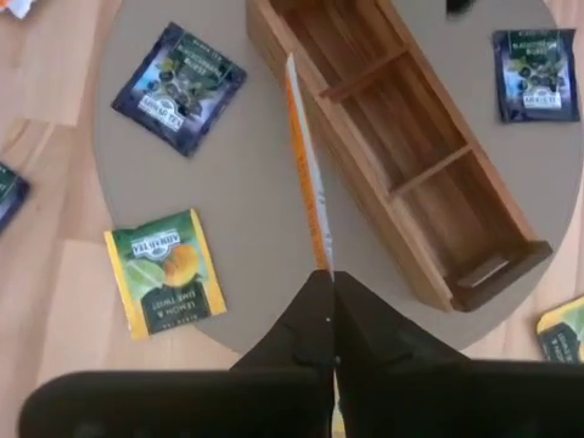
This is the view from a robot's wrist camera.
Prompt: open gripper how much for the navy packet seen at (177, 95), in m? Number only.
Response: 0.065

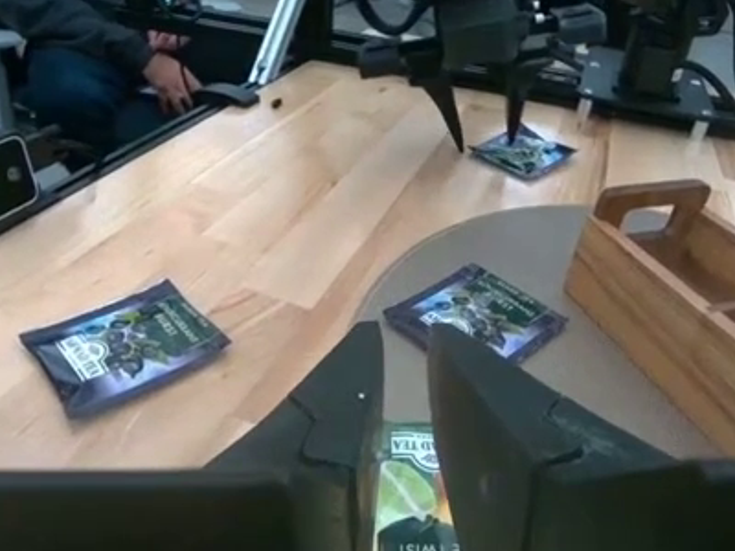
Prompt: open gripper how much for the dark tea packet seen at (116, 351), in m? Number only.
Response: 0.073

